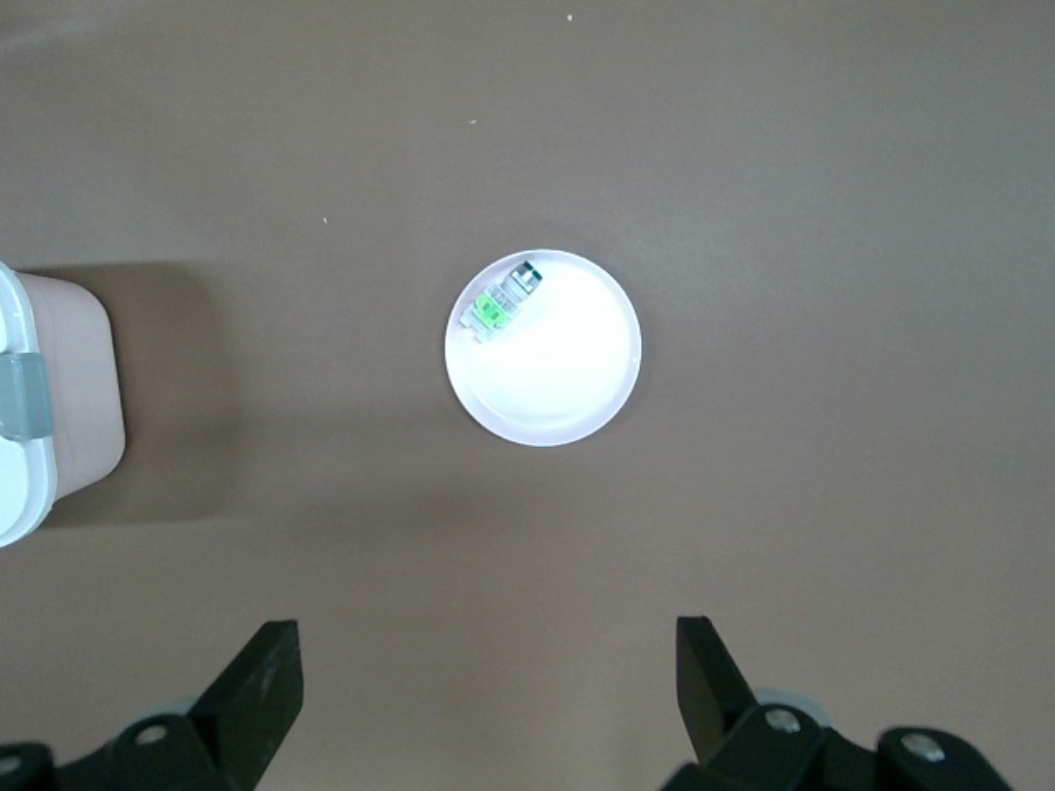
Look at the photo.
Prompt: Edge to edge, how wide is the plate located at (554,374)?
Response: 18 cm, roughly.

